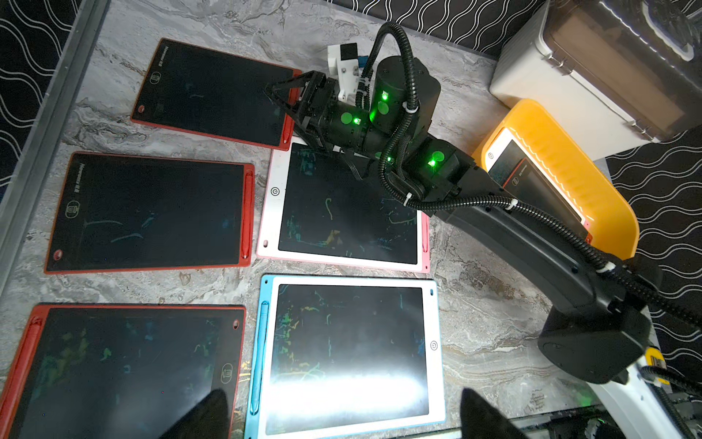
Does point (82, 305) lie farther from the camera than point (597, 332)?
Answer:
Yes
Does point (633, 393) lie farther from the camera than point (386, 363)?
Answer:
No
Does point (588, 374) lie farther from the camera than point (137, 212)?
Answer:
No
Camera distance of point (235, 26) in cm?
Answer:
It's about 43.9 centimetres away.
